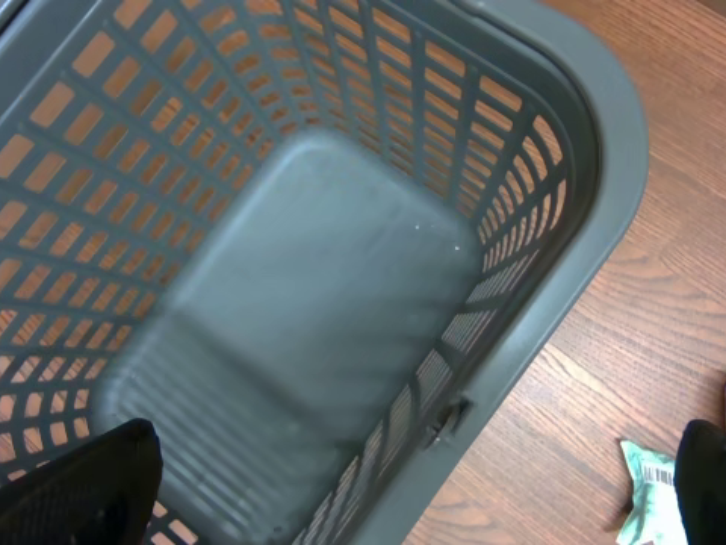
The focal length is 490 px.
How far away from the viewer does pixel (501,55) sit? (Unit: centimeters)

22.5 centimeters

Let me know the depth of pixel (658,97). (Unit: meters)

0.462 meters

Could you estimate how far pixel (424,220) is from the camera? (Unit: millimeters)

460 millimeters

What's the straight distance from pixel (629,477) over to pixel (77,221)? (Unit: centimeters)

48.7 centimeters

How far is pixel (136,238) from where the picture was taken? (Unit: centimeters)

40.4 centimeters

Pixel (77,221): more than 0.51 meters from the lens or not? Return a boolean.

false

